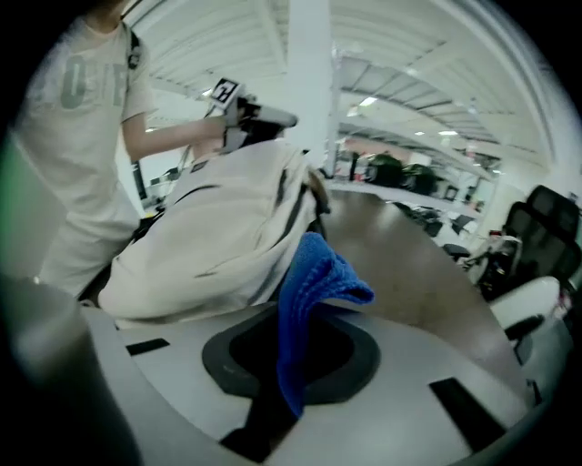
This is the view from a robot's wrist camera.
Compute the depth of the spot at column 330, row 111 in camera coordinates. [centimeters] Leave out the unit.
54.1
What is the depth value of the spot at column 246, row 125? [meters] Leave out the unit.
0.239
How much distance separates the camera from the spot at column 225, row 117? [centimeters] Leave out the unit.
19.8
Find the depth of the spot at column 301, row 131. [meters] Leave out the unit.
0.607
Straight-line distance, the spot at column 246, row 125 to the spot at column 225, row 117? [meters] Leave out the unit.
0.051
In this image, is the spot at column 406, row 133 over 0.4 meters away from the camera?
Yes.
